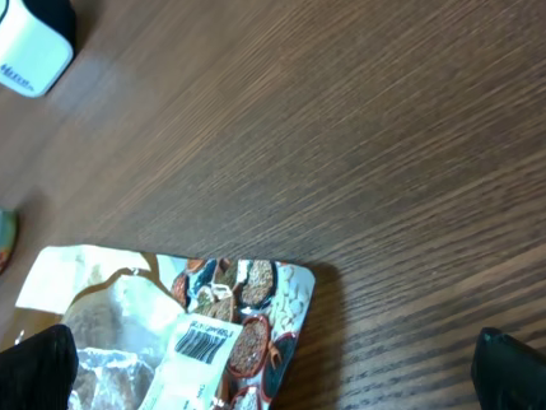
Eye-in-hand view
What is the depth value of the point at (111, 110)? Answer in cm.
I'd say 32cm.
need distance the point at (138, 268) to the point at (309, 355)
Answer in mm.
Straight line: 115mm.
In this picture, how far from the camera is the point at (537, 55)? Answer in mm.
The camera is 125mm from the point at (537, 55).
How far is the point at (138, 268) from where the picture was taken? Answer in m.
Its depth is about 0.22m.
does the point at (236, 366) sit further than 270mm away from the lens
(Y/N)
N
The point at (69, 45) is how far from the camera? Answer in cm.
Roughly 40cm from the viewpoint.
